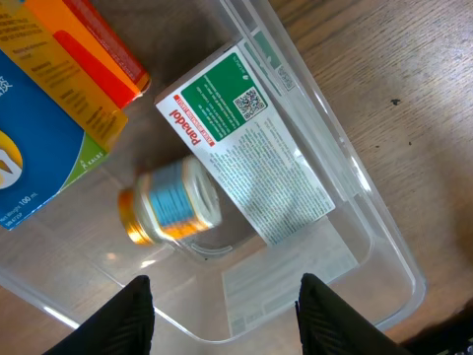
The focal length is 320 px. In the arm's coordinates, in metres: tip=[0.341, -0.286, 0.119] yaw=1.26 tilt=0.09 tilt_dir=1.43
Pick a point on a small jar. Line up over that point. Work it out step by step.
Small jar: at (169, 206)
Going straight down, the gripper lands at: (211, 162)
Error right in the picture ≈ -0.025 m
Error up in the picture ≈ -0.025 m
Picture right, in the arm's axes = (cos(yaw), sin(yaw)) = (cos(1.26), sin(1.26)) = (0.306, 0.952)
Picture up, in the arm's axes = (-sin(yaw), cos(yaw)) = (-0.952, 0.306)
Move = error right * picture right + error up * picture up = -0.025 * (0.306, 0.952) + (-0.025) * (-0.952, 0.306) = (0.016, -0.031) m
Target = tip + move = (0.341, -0.286) + (0.016, -0.031) = (0.357, -0.317) m
Distance to move = sqrt(0.016^2 + (-0.031)^2) = 0.035 m
Lined up before the move (within 0.02 m)? 0.035 >= 0.02, so no
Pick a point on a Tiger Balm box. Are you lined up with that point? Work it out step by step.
Tiger Balm box: at (18, 126)
Going straight down, the gripper lands at: (211, 162)
Error right in the picture ≈ -0.068 m
Error up in the picture ≈ 0.040 m
Picture right, in the arm's axes = (cos(yaw), sin(yaw)) = (cos(1.26), sin(1.26)) = (0.306, 0.952)
Picture up, in the arm's axes = (-sin(yaw), cos(yaw)) = (-0.952, 0.306)
Move = error right * picture right + error up * picture up = -0.068 * (0.306, 0.952) + 0.040 * (-0.952, 0.306) = (-0.059, -0.052) m
Target = tip + move = (0.341, -0.286) + (-0.059, -0.052) = (0.282, -0.338) m
Distance to move = sqrt((-0.059)^2 + (-0.052)^2) = 0.079 m
Lined up (within 0.02 m)? 0.079 >= 0.02, so no
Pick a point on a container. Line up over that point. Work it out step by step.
Container: at (66, 259)
Going straight down, the gripper lands at: (211, 162)
Error right in the picture ≈ -0.109 m
Error up in the picture ≈ -0.089 m
Picture right, in the arm's axes = (cos(yaw), sin(yaw)) = (cos(1.26), sin(1.26)) = (0.306, 0.952)
Picture up, in the arm's axes = (-sin(yaw), cos(yaw)) = (-0.952, 0.306)
Move = error right * picture right + error up * picture up = -0.109 * (0.306, 0.952) + (-0.089) * (-0.952, 0.306) = (0.051, -0.131) m
Target = tip + move = (0.341, -0.286) + (0.051, -0.131) = (0.392, -0.417) m
Distance to move = sqrt(0.051^2 + (-0.131)^2) = 0.141 m
Lined up before the move (within 0.02 m)? 0.141 >= 0.02, so no
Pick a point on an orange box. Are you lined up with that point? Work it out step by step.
Orange box: at (75, 24)
Going straight down, the gripper lands at: (211, 162)
Error right in the picture ≈ -0.058 m
Error up in the picture ≈ 0.072 m
Picture right, in the arm's axes = (cos(yaw), sin(yaw)) = (cos(1.26), sin(1.26)) = (0.306, 0.952)
Picture up, in the arm's axes = (-sin(yaw), cos(yaw)) = (-0.952, 0.306)
Move = error right * picture right + error up * picture up = -0.058 * (0.306, 0.952) + 0.072 * (-0.952, 0.306) = (-0.086, -0.033) m
Target = tip + move = (0.341, -0.286) + (-0.086, -0.033) = (0.255, -0.319) m
Distance to move = sqrt((-0.086)^2 + (-0.033)^2) = 0.092 m
Lined up (within 0.02 m)? 0.092 >= 0.02, so no
